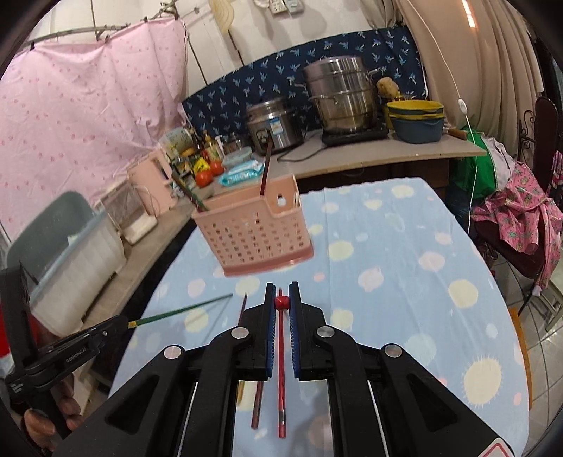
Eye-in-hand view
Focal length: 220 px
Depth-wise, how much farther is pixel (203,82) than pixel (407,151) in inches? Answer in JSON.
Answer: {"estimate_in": 19.7}
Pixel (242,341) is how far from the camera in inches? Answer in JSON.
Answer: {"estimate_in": 2.8}
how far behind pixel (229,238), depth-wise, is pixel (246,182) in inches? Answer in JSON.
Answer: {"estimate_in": 16.8}
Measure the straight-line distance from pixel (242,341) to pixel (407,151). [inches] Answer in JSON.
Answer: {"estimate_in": 29.8}
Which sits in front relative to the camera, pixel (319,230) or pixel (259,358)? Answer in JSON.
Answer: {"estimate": "pixel (259,358)"}
